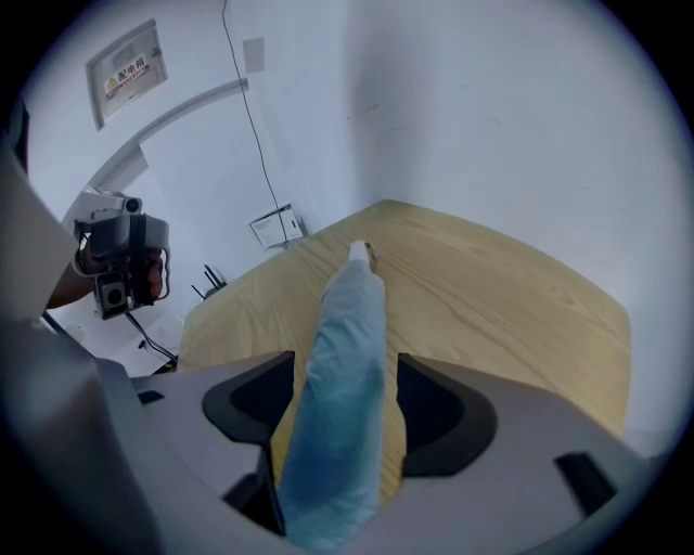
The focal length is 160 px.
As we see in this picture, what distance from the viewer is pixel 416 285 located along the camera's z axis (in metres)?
0.213

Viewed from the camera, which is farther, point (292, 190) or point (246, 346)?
point (292, 190)

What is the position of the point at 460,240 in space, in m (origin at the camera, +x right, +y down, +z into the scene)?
(0.200, -0.062, 0.255)

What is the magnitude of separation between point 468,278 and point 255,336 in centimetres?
31.8

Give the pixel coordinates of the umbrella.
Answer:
(344, 358)

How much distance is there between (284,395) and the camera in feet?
0.245

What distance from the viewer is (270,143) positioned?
0.751 meters

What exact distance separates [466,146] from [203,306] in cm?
62.6

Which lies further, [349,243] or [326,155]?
[326,155]

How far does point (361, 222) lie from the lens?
1.264ft

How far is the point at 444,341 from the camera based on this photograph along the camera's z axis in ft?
0.496

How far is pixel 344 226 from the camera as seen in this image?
395 millimetres

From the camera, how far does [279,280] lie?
29.9 centimetres

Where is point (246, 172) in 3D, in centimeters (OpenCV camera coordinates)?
(-58.6, -59.2, 76.9)

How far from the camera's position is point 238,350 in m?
0.203

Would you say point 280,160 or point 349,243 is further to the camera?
point 280,160

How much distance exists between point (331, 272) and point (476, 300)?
218mm

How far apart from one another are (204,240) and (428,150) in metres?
1.190
